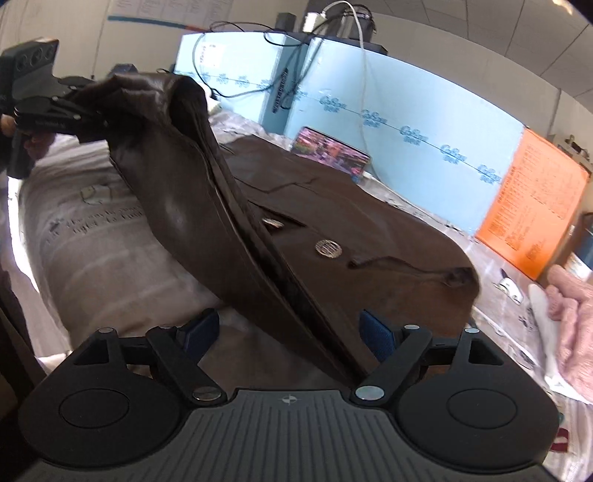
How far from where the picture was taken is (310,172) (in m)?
0.43

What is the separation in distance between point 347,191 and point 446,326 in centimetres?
24.3

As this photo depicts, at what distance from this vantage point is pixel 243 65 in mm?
594

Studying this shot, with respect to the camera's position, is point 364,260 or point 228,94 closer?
point 364,260

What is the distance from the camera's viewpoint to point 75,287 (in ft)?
0.49

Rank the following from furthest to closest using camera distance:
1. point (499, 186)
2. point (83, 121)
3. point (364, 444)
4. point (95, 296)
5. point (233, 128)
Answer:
point (233, 128) → point (499, 186) → point (83, 121) → point (95, 296) → point (364, 444)

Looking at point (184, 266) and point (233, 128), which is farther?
point (233, 128)

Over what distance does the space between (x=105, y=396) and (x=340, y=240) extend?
0.803 feet

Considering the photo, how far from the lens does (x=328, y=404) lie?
2.06 inches

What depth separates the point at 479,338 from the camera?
7.4cm

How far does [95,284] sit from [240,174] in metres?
0.26

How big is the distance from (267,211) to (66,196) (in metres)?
0.23

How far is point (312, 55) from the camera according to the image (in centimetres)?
48.0

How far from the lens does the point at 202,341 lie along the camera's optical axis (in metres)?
0.10

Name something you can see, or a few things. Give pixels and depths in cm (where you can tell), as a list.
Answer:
- phone (330, 152): 52.8 cm
- cloth-covered table (85, 223): 20.0 cm
- orange board (534, 200)
- dark brown jacket (334, 208): 33.4 cm
- pink knit garment (571, 319)

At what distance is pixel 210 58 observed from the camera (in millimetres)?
654

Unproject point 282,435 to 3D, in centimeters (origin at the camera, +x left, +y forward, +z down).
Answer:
(0.1, 4.4, 3.6)

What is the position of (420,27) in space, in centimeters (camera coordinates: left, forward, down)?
(-194.4, 276.2, -322.3)
